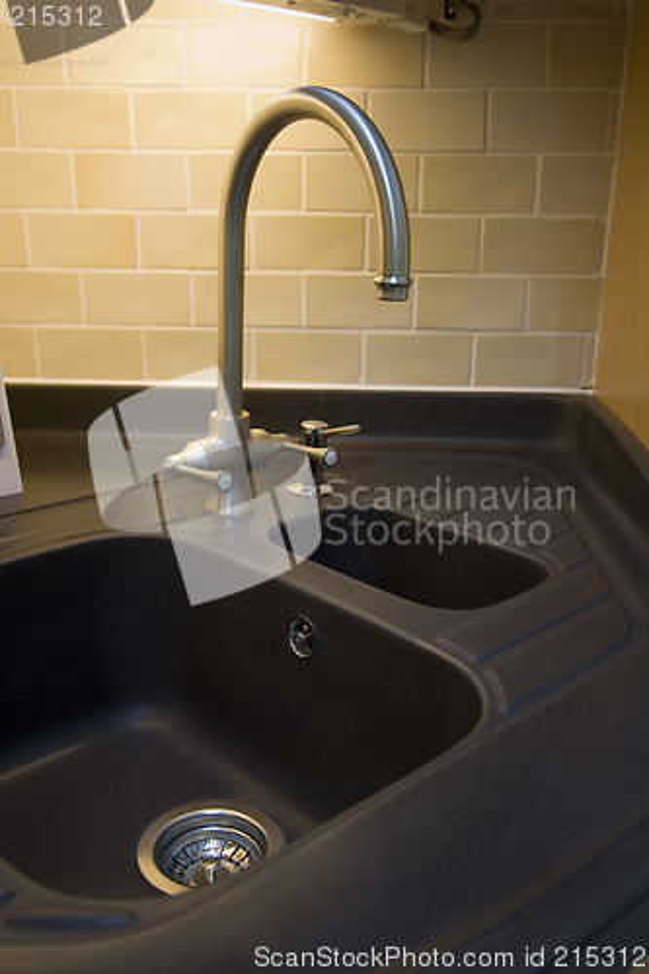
object length the chrome faucet = 382 mm.
the drain strainer camera depth = 1035 mm.
real length of the drain strainer = 119 mm.
the chrome faucet width across = 165 mm.
distance from camera to the chrome faucet = 1140 mm.
